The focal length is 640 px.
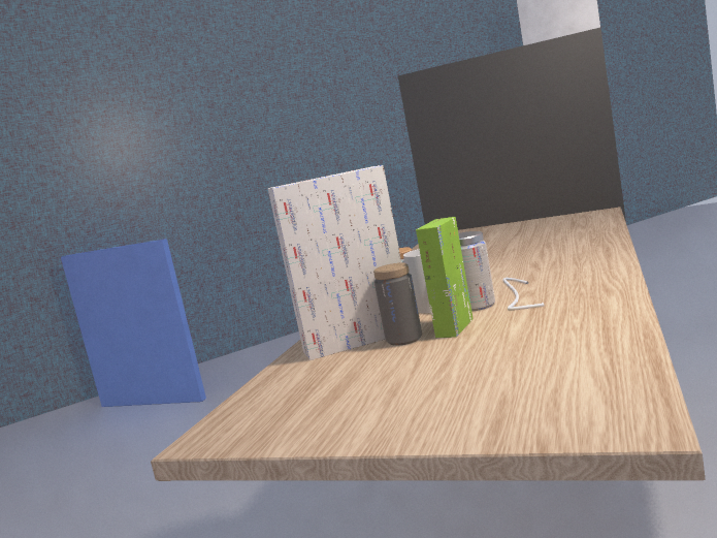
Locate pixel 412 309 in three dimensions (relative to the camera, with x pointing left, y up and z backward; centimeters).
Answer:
(-8.9, -6.7, -106.4)

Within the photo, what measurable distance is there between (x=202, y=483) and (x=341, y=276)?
128.4cm

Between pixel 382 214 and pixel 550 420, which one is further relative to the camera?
pixel 382 214

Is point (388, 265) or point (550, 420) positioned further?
point (388, 265)

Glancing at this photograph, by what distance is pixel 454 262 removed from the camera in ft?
3.541

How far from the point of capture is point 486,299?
1.181 metres

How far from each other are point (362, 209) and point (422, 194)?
3.807 feet

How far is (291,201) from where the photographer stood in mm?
1048

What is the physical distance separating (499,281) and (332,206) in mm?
479

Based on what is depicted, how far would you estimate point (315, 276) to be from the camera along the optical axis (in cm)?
107.5

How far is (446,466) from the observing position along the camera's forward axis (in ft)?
2.230

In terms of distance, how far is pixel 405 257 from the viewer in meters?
1.240

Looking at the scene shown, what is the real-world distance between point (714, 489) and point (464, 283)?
36.09 inches

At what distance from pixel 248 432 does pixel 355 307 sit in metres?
0.329

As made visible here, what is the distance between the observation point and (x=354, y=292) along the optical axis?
3.602ft

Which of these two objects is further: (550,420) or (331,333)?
(331,333)

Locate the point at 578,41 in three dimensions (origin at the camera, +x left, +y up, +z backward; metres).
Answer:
(-0.673, 0.695, -1.940)

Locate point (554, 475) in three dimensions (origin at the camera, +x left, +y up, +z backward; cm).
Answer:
(-19.6, -20.6, -64.2)

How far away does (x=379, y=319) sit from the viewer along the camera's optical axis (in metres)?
1.117

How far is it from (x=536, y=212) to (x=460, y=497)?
94.0cm

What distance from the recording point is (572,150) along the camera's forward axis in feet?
6.626
